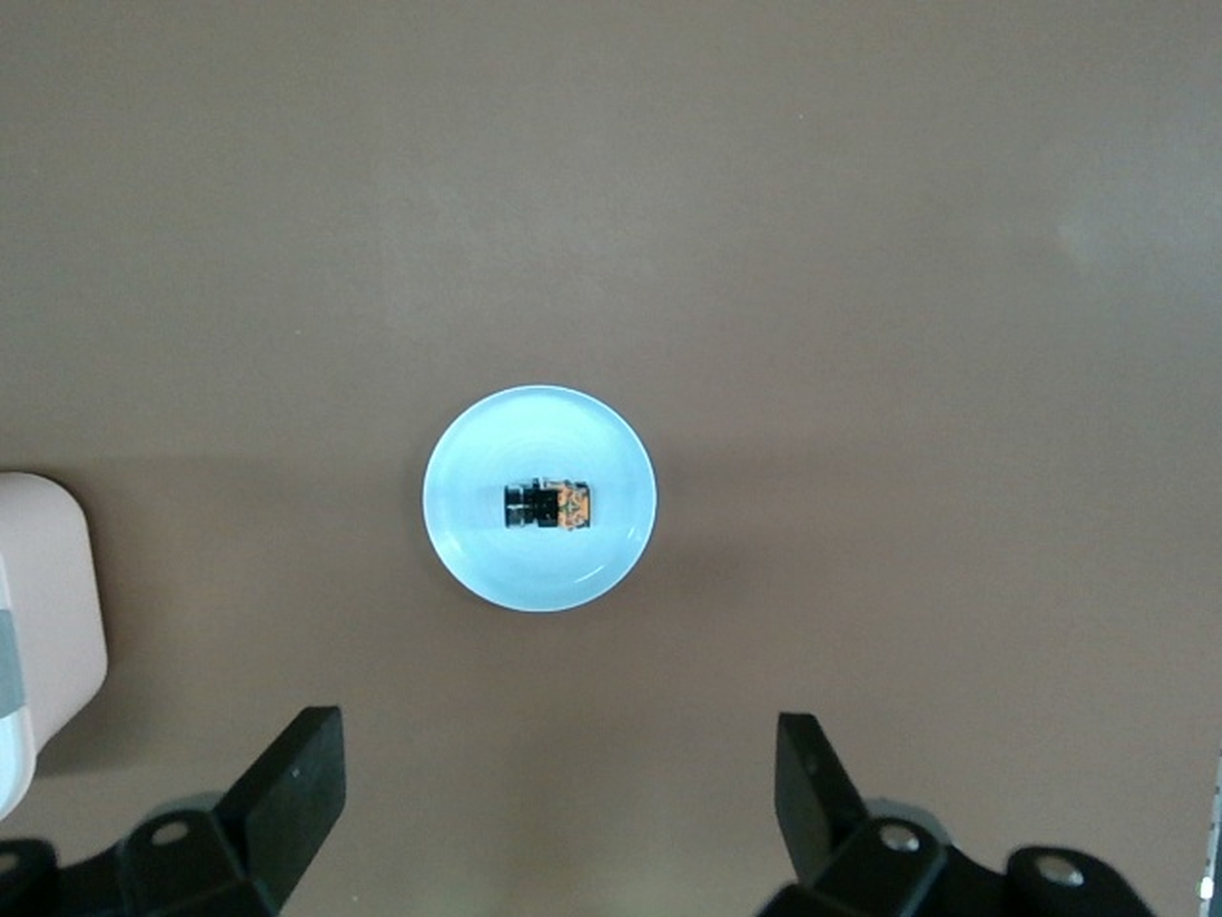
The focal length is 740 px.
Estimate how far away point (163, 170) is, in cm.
54.0
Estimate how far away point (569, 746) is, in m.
0.648
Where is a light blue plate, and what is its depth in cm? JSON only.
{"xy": [537, 430], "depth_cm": 59.3}
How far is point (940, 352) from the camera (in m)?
0.616
